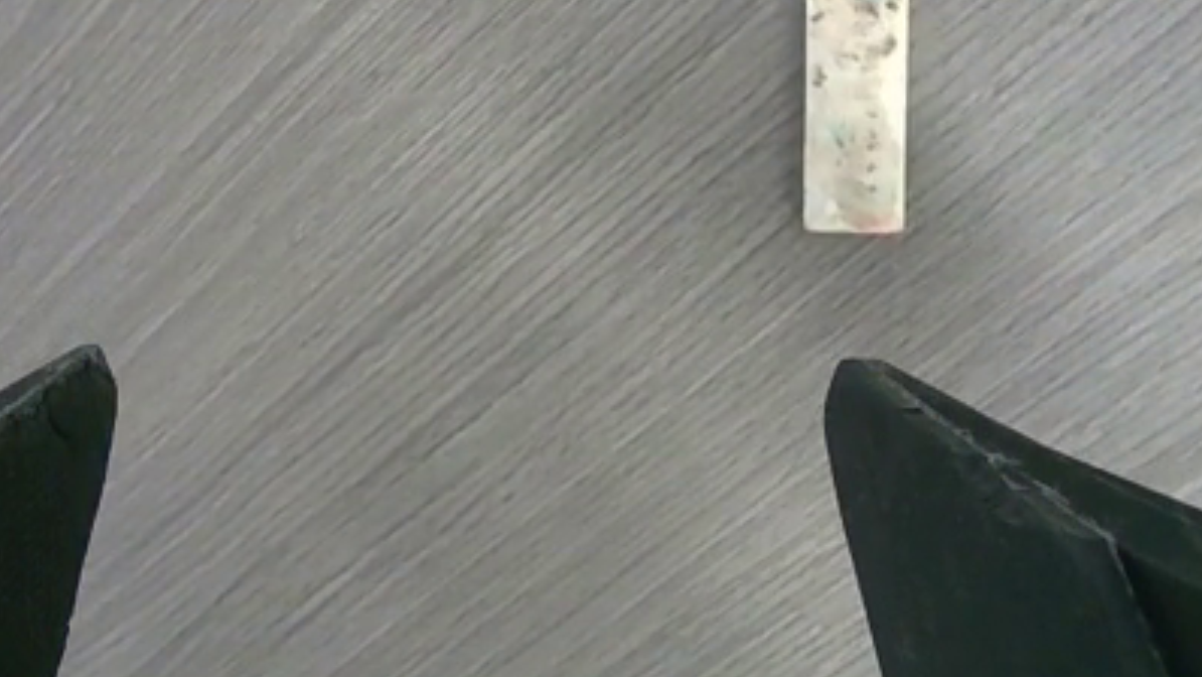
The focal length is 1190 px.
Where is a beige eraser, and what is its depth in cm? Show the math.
Location: (856, 10)
Opposite edges: (808, 101), (905, 103)
Size in the image = sqrt((905 - 808)^2 + (103 - 101)^2) = 97 px
Real size: about 1.9 cm
Distance = focal length * real size / size in the image = 1190 * 1.9 / 97 = 23.3 cm
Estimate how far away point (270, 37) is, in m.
0.30
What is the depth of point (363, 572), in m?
0.30
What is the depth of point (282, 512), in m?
0.31
